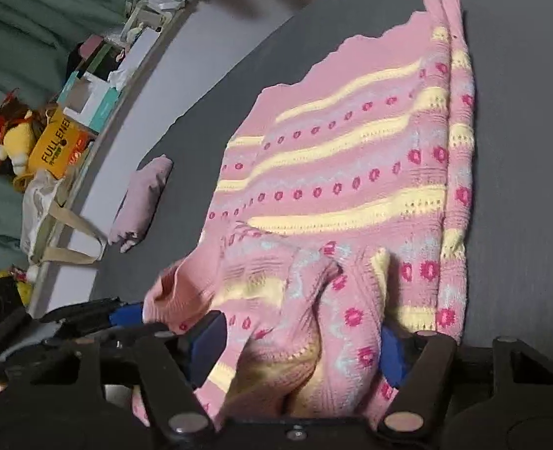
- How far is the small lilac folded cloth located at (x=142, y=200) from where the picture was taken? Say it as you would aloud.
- Sixty-three centimetres.
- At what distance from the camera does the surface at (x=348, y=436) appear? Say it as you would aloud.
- Five centimetres.
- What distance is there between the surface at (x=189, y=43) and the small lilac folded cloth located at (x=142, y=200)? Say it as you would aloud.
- Eighty-two centimetres.
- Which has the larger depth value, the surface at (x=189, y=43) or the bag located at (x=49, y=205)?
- The surface at (x=189, y=43).
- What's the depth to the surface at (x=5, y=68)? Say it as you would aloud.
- One hundred twenty-three centimetres.
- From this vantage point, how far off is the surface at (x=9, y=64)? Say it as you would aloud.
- One hundred twenty-five centimetres.
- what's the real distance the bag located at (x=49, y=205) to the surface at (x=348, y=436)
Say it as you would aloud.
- One hundred ten centimetres.
